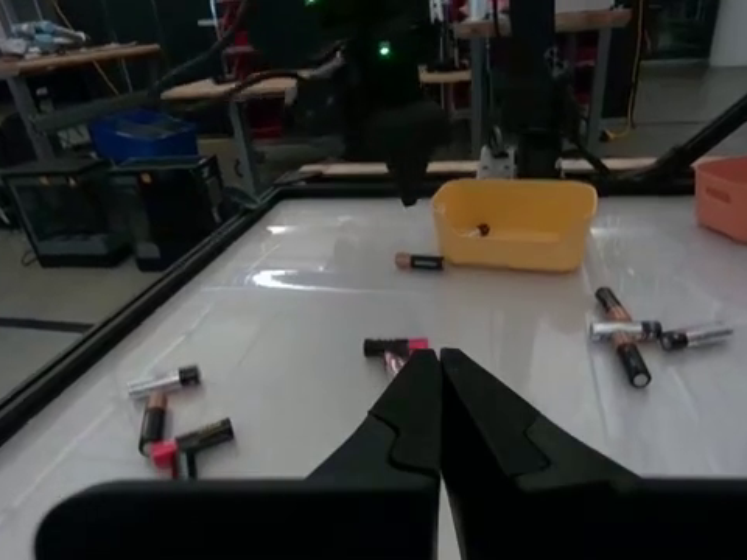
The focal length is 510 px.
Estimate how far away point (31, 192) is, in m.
2.58
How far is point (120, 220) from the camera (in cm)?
264.1
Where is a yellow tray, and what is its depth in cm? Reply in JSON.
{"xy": [534, 212], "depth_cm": 54.1}
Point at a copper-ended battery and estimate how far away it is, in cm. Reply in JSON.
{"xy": [624, 343], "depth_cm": 35.7}
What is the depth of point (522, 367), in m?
0.36
